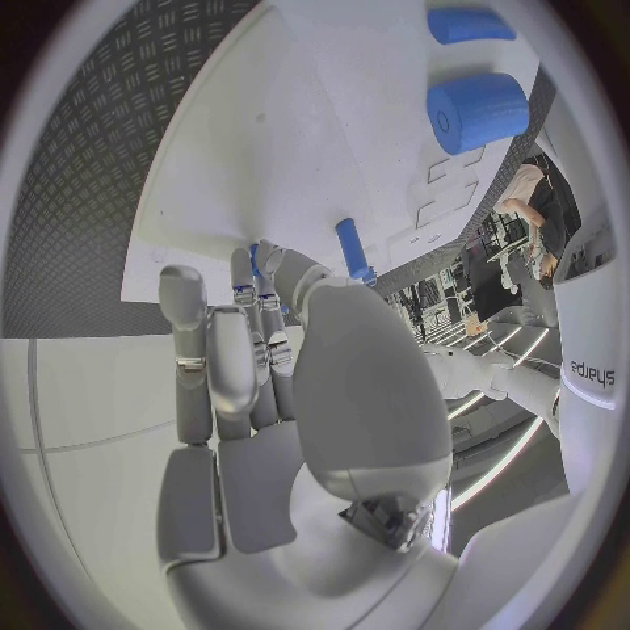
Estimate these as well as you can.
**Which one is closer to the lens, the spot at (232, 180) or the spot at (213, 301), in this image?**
The spot at (232, 180) is nearer the lens.

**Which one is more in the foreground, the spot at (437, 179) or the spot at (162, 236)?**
The spot at (162, 236) is closer to the camera.

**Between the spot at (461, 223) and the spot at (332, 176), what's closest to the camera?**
The spot at (332, 176) is the nearer one.

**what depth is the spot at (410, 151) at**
The spot at (410, 151) sits about 9.4cm away.

